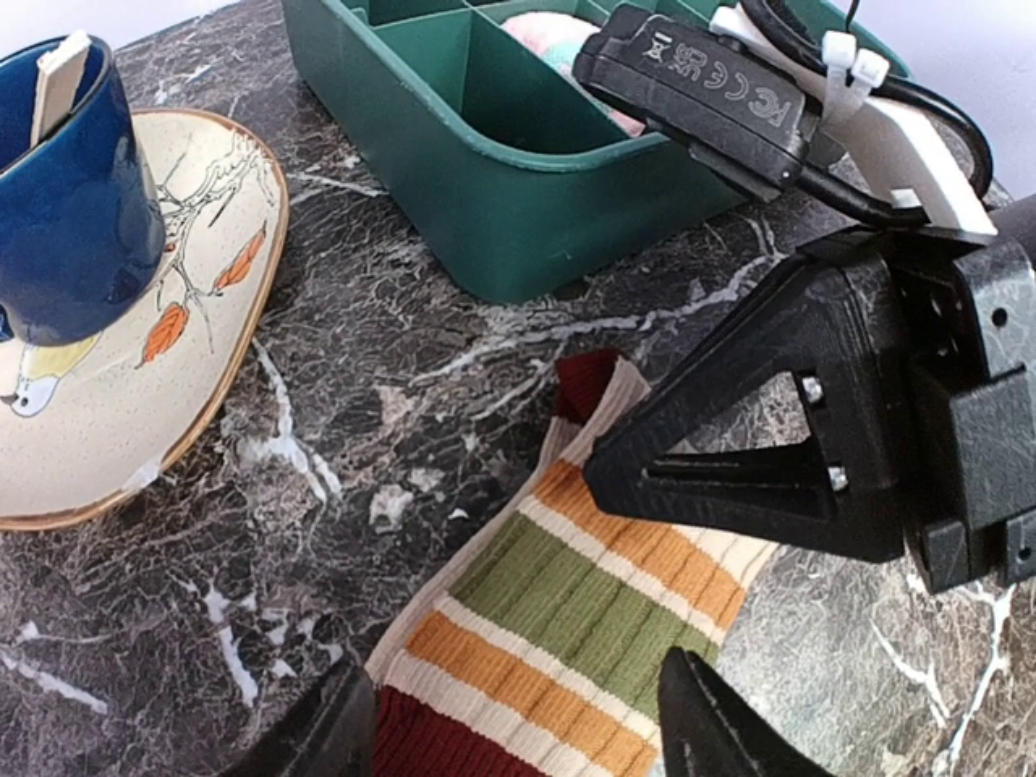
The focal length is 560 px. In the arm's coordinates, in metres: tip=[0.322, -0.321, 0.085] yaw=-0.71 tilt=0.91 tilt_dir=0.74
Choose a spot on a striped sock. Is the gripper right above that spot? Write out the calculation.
Striped sock: at (520, 662)
Going straight down, the gripper lands at: (482, 672)
Error right in the picture ≈ 0.010 m
Error up in the picture ≈ 0.003 m
Picture right, in the arm's axes = (cos(yaw), sin(yaw)) = (cos(-0.71), sin(-0.71)) = (0.758, -0.652)
Picture up, in the arm's axes = (-sin(yaw), cos(yaw)) = (0.652, 0.758)
Move = error right × picture right + error up × picture up = 0.010 × (0.758, -0.652) + 0.003 × (0.652, 0.758) = (0.010, -0.004) m
Goal = tip + move = (0.322, -0.321) + (0.010, -0.004) = (0.332, -0.325) m
Distance to move = √(0.010² + (-0.004)²) = 0.011 m
Lined up (within 0.02 m)? 0.011 < 0.02, so yes
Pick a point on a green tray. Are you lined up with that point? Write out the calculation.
Green tray: at (523, 186)
Going straight down, the gripper lands at: (482, 672)
Error right in the picture ≈ 0.004 m
Error up in the picture ≈ 0.120 m
Picture right, in the arm's axes = (cos(yaw), sin(yaw)) = (cos(-0.71), sin(-0.71)) = (0.758, -0.652)
Picture up, in the arm's axes = (-sin(yaw), cos(yaw)) = (0.652, 0.758)
Move = error right × picture right + error up × picture up = 0.004 × (0.758, -0.652) + 0.120 × (0.652, 0.758) = (0.081, 0.088) m
Goal = tip + move = (0.322, -0.321) + (0.081, 0.088) = (0.403, -0.233) m
Distance to move = √(0.081² + 0.088²) = 0.120 m
Lined up (within 0.02 m)? 0.120 ≥ 0.02, so no
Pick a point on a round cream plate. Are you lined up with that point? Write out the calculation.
Round cream plate: at (102, 411)
Going straight down, the gripper lands at: (482, 672)
Error right in the picture ≈ -0.136 m
Error up in the picture ≈ 0.074 m
Picture right, in the arm's axes = (cos(yaw), sin(yaw)) = (cos(-0.71), sin(-0.71)) = (0.758, -0.652)
Picture up, in the arm's axes = (-sin(yaw), cos(yaw)) = (0.652, 0.758)
Move = error right × picture right + error up × picture up = -0.136 × (0.758, -0.652) + 0.074 × (0.652, 0.758) = (-0.055, 0.145) m
Goal = tip + move = (0.322, -0.321) + (-0.055, 0.145) = (0.267, -0.176) m
Distance to move = √((-0.055)² + 0.145²) = 0.155 m
Lined up (within 0.02 m)? 0.155 ≥ 0.02, so no
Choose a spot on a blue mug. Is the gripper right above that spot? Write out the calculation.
Blue mug: at (81, 217)
Going straight down, the gripper lands at: (482, 672)
Error right in the picture ≈ -0.131 m
Error up in the picture ≈ 0.113 m
Picture right, in the arm's axes = (cos(yaw), sin(yaw)) = (cos(-0.71), sin(-0.71)) = (0.758, -0.652)
Picture up, in the arm's axes = (-sin(yaw), cos(yaw)) = (0.652, 0.758)
Move = error right × picture right + error up × picture up = -0.131 × (0.758, -0.652) + 0.113 × (0.652, 0.758) = (-0.026, 0.171) m
Goal = tip + move = (0.322, -0.321) + (-0.026, 0.171) = (0.296, -0.150) m
Distance to move = √((-0.026)² + 0.171²) = 0.173 m
Lined up (within 0.02 m)? 0.173 ≥ 0.02, so no
